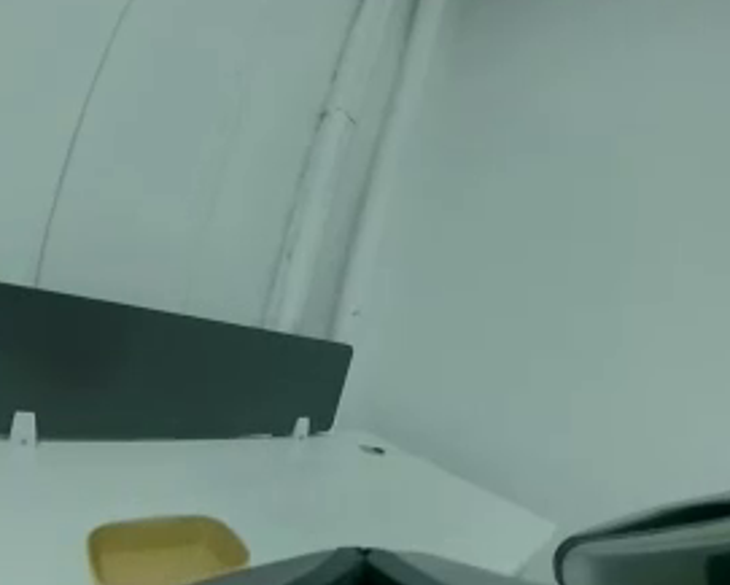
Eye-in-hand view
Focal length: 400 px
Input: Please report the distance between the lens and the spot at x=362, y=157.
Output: about 114.6 cm
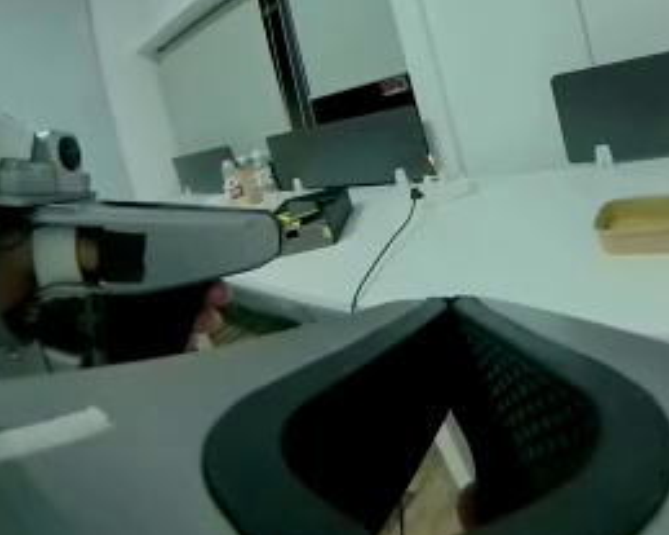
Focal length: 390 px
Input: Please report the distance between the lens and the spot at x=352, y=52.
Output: about 143.2 cm
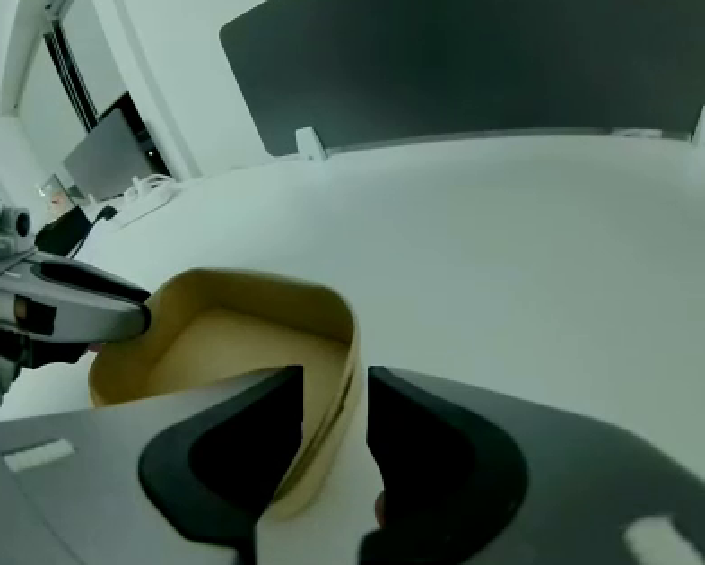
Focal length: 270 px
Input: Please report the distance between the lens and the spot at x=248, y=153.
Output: about 57.2 cm
